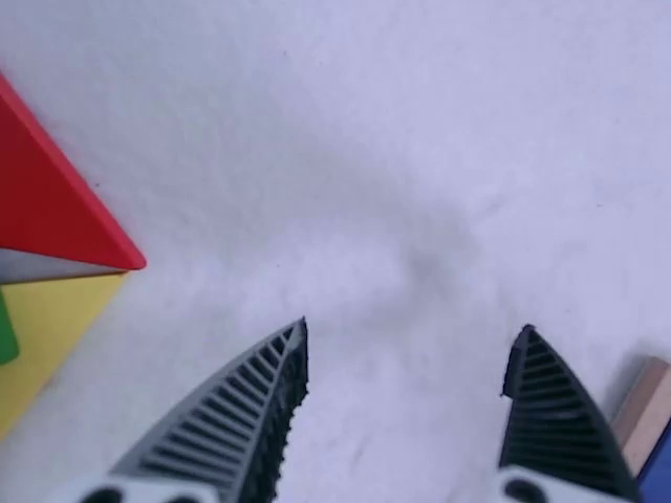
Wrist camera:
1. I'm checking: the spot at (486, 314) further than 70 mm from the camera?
yep
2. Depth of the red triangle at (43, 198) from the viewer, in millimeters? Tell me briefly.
The distance between the lens and the red triangle at (43, 198) is 129 mm.
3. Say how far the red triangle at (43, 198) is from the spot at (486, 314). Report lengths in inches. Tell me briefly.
The straight-line distance between the red triangle at (43, 198) and the spot at (486, 314) is 5.3 in.
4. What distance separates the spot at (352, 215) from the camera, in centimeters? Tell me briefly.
From where the picture was taken, the spot at (352, 215) is about 14.3 cm away.
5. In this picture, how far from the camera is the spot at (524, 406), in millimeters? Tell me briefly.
From the lens, the spot at (524, 406) is about 96 mm away.
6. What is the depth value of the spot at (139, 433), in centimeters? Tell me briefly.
The range from the camera to the spot at (139, 433) is 15.1 cm.
